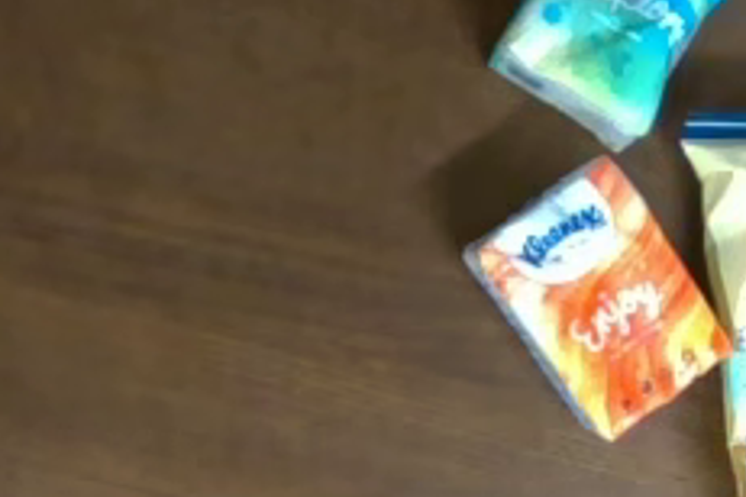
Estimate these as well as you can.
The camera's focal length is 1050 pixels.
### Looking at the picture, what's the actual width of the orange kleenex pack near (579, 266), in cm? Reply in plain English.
The orange kleenex pack near (579, 266) is approximately 5.4 cm in width.

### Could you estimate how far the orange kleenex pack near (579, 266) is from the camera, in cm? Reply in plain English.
The range from the camera to the orange kleenex pack near (579, 266) is 32.2 cm.

